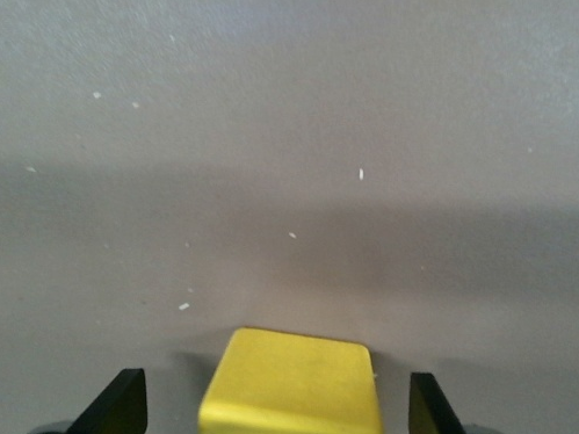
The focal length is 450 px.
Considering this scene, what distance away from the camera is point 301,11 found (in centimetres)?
13.9

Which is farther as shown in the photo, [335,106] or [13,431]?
[13,431]

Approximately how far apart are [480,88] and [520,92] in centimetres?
1.3

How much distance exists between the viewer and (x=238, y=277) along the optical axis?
0.520 feet

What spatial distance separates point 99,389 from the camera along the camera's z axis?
172 millimetres

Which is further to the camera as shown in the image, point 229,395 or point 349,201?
point 349,201

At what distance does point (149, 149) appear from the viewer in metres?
0.152

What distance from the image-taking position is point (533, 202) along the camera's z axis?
145 mm

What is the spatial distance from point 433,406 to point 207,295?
0.273 feet

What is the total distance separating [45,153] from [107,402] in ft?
0.276

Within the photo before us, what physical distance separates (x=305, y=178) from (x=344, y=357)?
0.062 metres

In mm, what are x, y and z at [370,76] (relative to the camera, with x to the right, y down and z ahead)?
(26, -45, 141)

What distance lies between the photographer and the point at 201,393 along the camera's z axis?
0.555 feet

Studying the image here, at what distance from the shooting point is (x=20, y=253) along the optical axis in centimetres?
16.3

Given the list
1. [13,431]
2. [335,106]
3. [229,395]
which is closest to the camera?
[229,395]

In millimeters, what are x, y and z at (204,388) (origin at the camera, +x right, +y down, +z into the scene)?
(-32, 64, 169)

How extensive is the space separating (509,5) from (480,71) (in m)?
0.021

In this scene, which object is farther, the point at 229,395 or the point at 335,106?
the point at 335,106

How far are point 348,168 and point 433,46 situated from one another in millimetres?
46

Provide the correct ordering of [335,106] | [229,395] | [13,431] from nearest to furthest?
[229,395] → [335,106] → [13,431]

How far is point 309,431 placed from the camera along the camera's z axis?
0.378 feet

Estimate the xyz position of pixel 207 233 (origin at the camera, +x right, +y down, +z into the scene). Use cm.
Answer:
(-2.8, 0.6, 15.6)

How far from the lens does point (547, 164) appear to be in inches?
5.61
